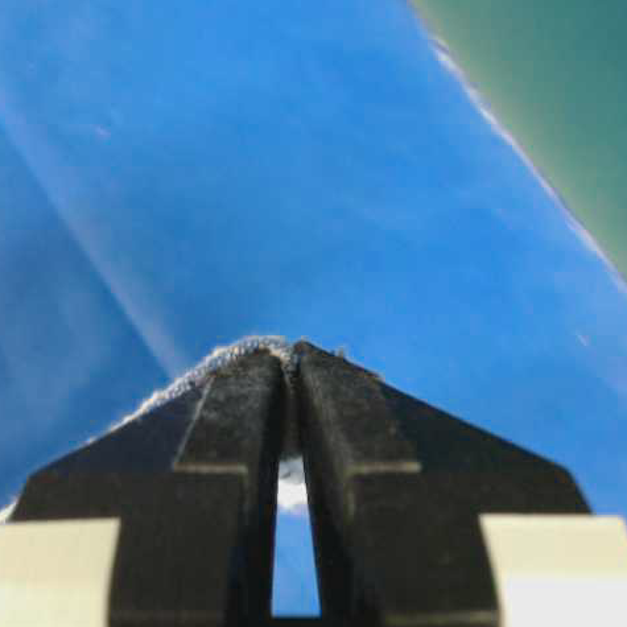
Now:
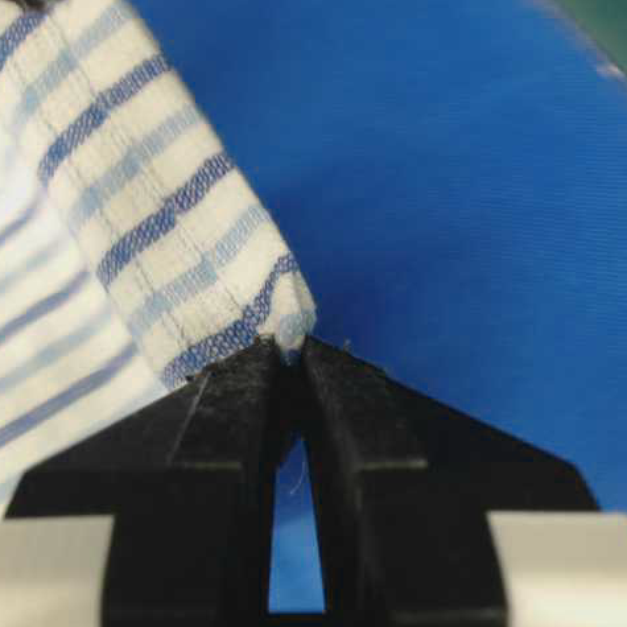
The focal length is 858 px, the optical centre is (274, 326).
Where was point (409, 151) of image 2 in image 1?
[386, 239]
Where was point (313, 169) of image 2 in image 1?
[313, 250]
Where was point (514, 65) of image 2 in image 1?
[464, 176]
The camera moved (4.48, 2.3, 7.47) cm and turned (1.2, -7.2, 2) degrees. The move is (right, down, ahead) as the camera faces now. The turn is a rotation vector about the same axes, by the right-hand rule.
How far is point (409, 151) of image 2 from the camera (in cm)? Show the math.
Match in image 1: (386, 239)
Lens distortion: small
Without the rotation = (386, 239) rotated by (-1.2, 7.2, -2) degrees = (495, 249)
Shift in y = 249 − 151 = 98 px
Pixels from centre = 249 − 326 = -77 px
Depth = (focal length × move down − pixels from centre × move ahead) / shift = (858 × 2.3 − (-77) × 7.47) / 98 = (1973.4 − (-575.19)) / 98 = 2548.59 / 98 = 26.0 cm
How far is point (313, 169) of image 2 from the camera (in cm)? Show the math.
Match in image 1: (313, 250)
Lens distortion: small
Without the rotation = (313, 250) rotated by (-1.2, 7.2, -2) degrees = (420, 264)
Shift in x = 420 − 313 = 107 px
Pixels from centre = 420 − 274 = 146 px
Depth = (focal length × move right − pixels from centre × move ahead) / shift = (858 × 4.48 − 146 × 7.47) / 107 = (3843.84 − 1090.62) / 107 = 2753.22 / 107 = 25.7 cm
